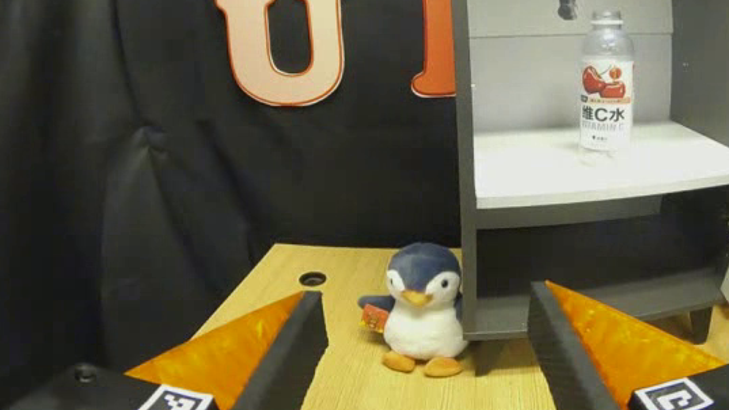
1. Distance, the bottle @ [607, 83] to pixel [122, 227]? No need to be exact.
~104 cm
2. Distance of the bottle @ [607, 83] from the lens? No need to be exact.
The depth is 41 cm.
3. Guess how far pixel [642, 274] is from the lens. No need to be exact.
Roughly 54 cm.
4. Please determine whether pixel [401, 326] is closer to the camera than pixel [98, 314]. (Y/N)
Y
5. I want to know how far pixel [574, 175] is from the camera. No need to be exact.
Roughly 45 cm.
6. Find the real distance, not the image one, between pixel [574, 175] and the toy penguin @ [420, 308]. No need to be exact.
Around 29 cm.
